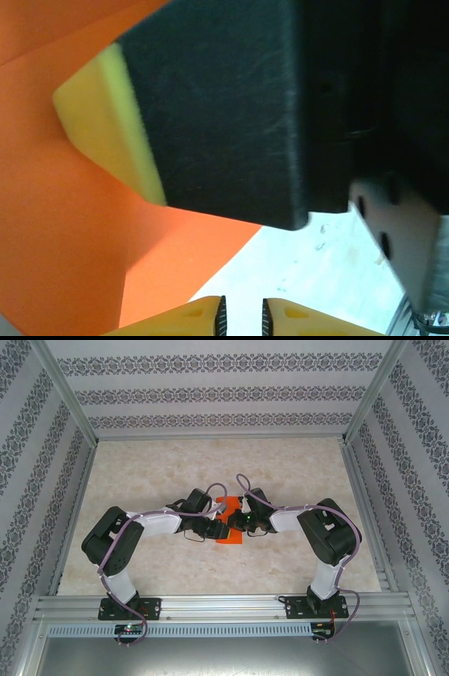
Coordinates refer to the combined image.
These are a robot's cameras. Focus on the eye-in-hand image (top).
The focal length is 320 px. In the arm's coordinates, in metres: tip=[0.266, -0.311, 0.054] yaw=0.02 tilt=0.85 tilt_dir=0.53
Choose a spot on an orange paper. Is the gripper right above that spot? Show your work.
Orange paper: at (53, 226)
Spot straight below the gripper: (172, 280)
Gap right in the picture ~ -0.040 m
Gap up in the picture ~ 0.025 m
Picture right, in the arm's axes = (cos(yaw), sin(yaw)) = (cos(0.02), sin(0.02)) = (1.000, 0.020)
Picture up, in the arm's axes = (-sin(yaw), cos(yaw)) = (-0.020, 1.000)
Move = gap right * picture right + gap up * picture up = -0.040 * (1.000, 0.020) + 0.025 * (-0.020, 1.000) = (-0.041, 0.024) m
Goal = tip + move = (0.266, -0.311) + (-0.041, 0.024) = (0.225, -0.287) m
Distance to move = sqrt((-0.041)**2 + 0.024**2) = 0.048 m
Lined up (within 0.02 m)? 0.048 >= 0.02, so no
